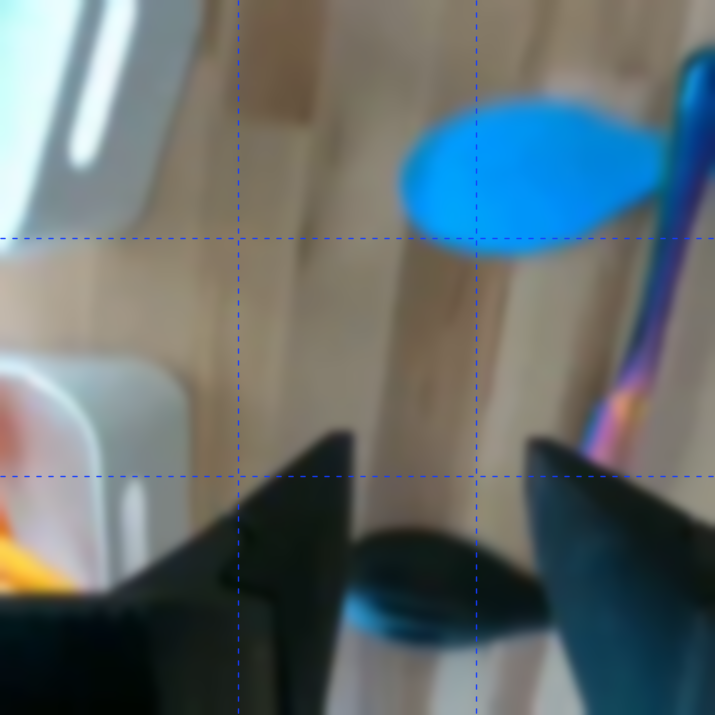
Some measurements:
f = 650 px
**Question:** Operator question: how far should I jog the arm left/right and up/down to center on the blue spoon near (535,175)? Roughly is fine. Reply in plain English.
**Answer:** 5 centimetres to the right and 4 centimetres up, roughly.

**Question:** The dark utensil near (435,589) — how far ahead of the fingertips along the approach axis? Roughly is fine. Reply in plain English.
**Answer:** About 12 centimetres along the axis.

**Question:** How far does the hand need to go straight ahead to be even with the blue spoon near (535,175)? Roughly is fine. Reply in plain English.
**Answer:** Roughly 15 centimetres.

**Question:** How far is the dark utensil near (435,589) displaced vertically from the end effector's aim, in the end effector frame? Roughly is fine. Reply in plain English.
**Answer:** Roughly 12 centimetres down.

